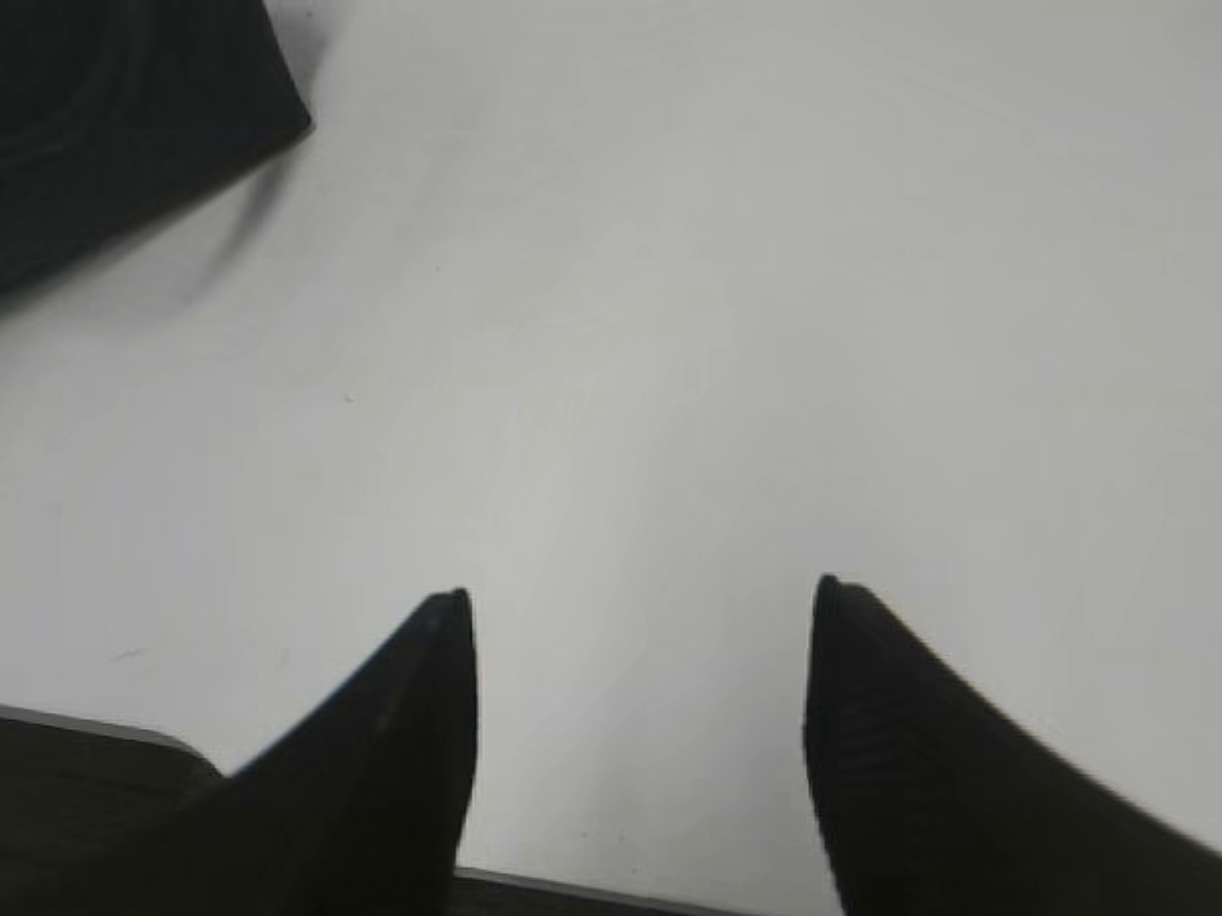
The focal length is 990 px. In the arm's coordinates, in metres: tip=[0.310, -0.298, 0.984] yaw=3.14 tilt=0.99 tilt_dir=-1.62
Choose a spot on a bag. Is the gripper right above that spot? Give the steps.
Bag: pixel (124, 110)
Going straight down, the gripper lands at: (581, 911)
Error right in the image ≈ -0.189 m
Error up in the image ≈ 0.289 m
Image right, in the arm's axes = (cos(yaw), sin(yaw)) = (cos(3.14), sin(3.14)) = (-1.000, 0.002)
Image up, in the arm's axes = (-sin(yaw), cos(yaw)) = (-0.002, -1.000)
Move = error right * image right + error up * image up = -0.189 * (-1.000, 0.002) + 0.289 * (-0.002, -1.000) = (0.188, -0.289) m
Target = tip + move = (0.310, -0.298) + (0.188, -0.289) = (0.498, -0.587) m
Length of the move = sqrt(0.188^2 + (-0.289)^2) = 0.345 m
Lined up (within 0.02 m)? 0.345 >= 0.02, so no
